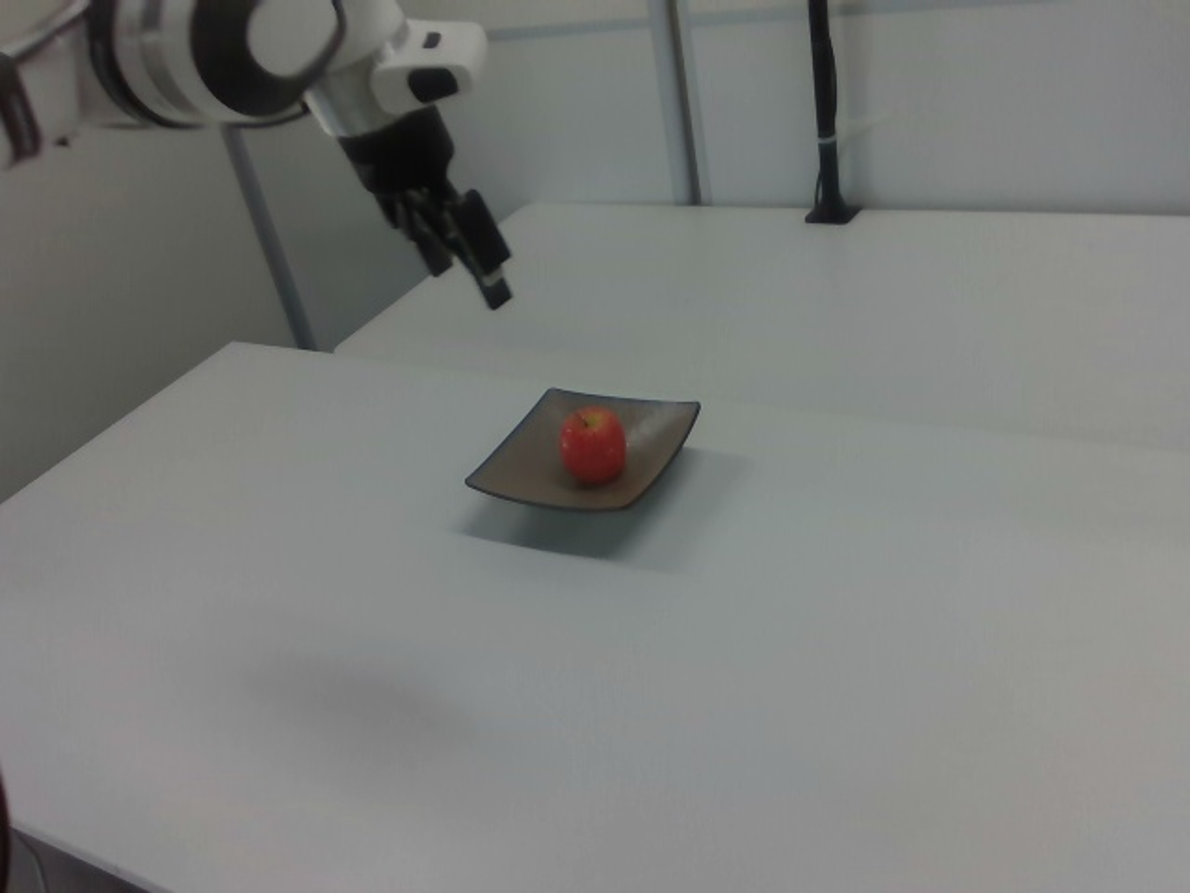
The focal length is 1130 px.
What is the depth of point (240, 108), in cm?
67.7
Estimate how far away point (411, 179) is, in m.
0.811
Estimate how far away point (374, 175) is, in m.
0.810
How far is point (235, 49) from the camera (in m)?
0.652
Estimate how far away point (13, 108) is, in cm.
66.2
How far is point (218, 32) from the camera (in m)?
0.646
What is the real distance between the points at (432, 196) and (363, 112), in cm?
8.1
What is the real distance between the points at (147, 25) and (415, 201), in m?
0.236
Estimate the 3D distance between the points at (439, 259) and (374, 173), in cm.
14.2
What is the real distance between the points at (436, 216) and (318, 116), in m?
0.109
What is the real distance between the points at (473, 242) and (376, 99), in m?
0.119
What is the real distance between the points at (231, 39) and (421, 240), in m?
0.291
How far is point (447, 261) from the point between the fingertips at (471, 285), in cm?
4.4
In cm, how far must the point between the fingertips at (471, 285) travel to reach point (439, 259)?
4.5
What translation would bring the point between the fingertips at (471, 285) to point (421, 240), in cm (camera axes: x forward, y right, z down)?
0.6, -4.2, -3.7
